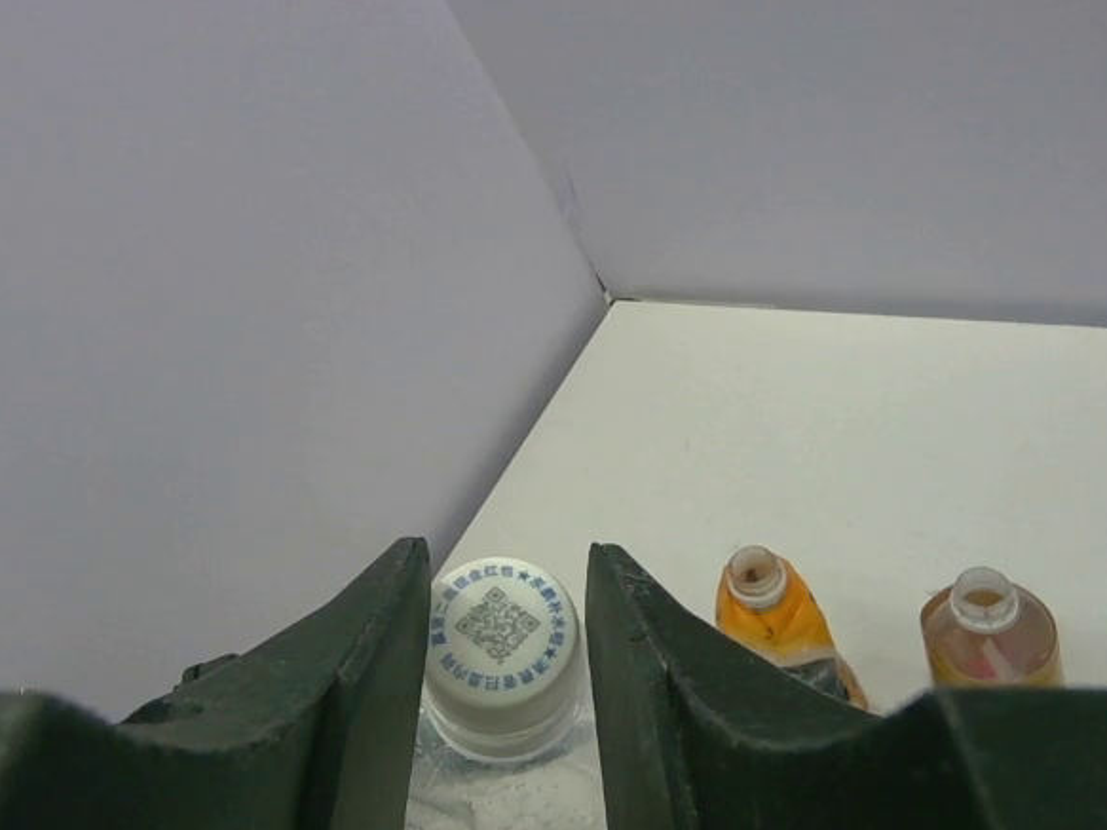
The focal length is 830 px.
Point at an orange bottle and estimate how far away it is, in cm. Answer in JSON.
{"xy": [771, 618], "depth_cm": 44.4}
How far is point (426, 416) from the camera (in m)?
0.822
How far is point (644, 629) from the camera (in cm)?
9.9
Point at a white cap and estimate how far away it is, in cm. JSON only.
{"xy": [507, 675], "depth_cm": 14.1}
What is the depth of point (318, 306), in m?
0.707
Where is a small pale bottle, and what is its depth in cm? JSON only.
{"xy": [988, 627], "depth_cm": 41.0}
